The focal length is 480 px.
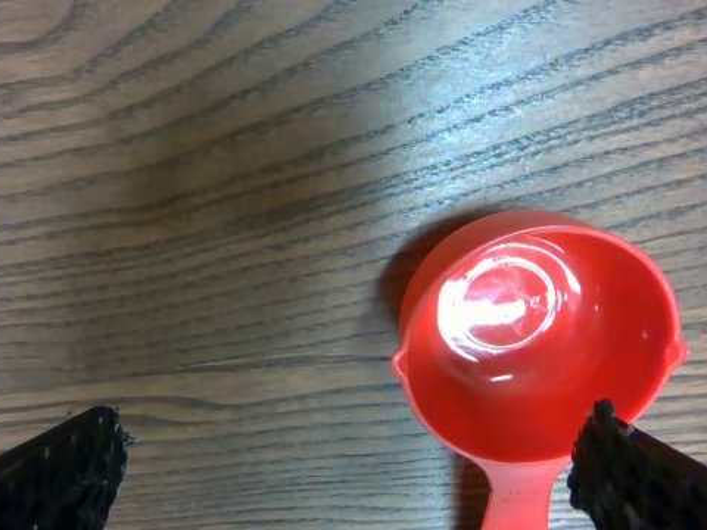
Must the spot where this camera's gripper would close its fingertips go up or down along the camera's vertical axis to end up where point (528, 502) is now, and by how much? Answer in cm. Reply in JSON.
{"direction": "down", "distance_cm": 3.0}

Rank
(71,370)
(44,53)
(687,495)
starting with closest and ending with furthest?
(687,495) < (44,53) < (71,370)

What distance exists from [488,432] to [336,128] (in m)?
0.091

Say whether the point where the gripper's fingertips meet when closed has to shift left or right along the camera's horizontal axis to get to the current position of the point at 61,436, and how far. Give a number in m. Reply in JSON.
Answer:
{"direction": "left", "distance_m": 0.048}

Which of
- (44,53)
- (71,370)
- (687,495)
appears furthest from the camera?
(71,370)

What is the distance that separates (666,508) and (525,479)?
5.4 centimetres

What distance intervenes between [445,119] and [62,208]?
10.9 cm

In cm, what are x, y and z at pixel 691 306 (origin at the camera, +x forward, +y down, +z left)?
(13.9, 1.2, -10.0)

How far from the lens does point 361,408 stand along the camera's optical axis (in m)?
0.148

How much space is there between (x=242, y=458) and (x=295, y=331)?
0.047 metres

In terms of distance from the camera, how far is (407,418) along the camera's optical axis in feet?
0.488

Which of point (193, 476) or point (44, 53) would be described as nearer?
point (44, 53)

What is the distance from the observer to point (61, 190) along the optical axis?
5.26 inches

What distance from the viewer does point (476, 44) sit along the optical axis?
0.404ft

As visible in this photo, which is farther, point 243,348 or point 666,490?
point 243,348

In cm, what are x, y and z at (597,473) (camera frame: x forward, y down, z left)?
(9.3, 4.1, -4.8)

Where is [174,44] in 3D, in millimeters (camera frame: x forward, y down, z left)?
(124, -57, 47)

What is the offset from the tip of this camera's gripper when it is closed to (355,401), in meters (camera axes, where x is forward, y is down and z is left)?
(0.052, 0.008, -0.001)

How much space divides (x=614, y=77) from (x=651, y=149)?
0.073 feet

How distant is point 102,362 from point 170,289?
0.108 ft

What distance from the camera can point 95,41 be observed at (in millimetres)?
124

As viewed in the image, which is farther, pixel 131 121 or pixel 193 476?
pixel 193 476

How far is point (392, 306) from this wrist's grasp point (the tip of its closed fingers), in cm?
5.1

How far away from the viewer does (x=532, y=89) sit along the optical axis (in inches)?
4.94

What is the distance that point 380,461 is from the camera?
0.500 feet

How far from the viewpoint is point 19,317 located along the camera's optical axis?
14.2 cm

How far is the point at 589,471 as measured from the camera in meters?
0.096
